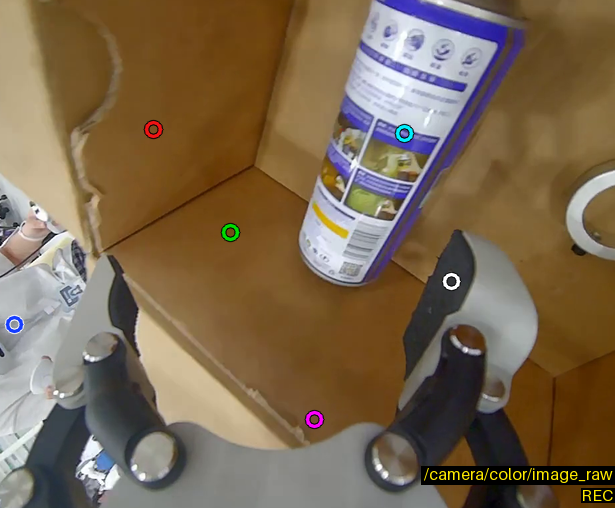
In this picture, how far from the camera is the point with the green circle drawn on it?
Looks like 0.230 m.

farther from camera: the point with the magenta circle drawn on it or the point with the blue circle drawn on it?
The point with the blue circle drawn on it, it's more distant.

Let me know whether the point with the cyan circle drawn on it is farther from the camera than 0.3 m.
no

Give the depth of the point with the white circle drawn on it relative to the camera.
It's roughly 0.092 m from the lens.

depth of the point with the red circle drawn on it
0.164 m, roughly.

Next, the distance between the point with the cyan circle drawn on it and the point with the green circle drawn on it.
0.141 m or so.

